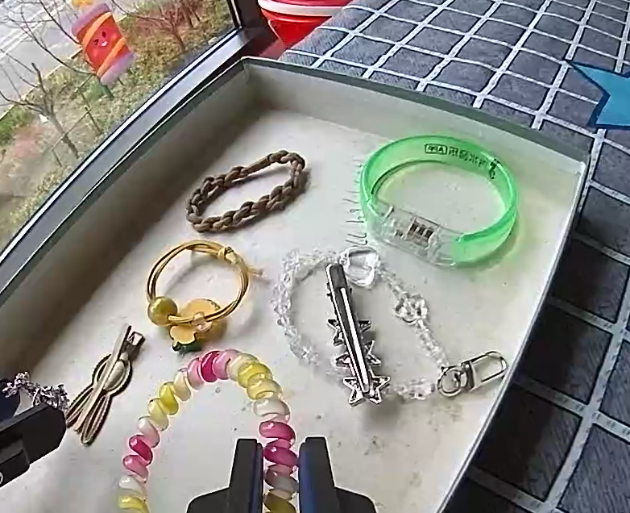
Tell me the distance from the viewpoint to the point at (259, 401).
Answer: about 13.2 centimeters
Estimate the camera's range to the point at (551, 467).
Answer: about 15.7 centimeters
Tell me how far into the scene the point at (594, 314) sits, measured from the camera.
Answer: about 19.3 centimeters
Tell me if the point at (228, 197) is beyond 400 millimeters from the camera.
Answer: nope
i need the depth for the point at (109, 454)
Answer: about 18.0 centimeters
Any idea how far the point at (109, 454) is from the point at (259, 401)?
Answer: about 9.3 centimeters
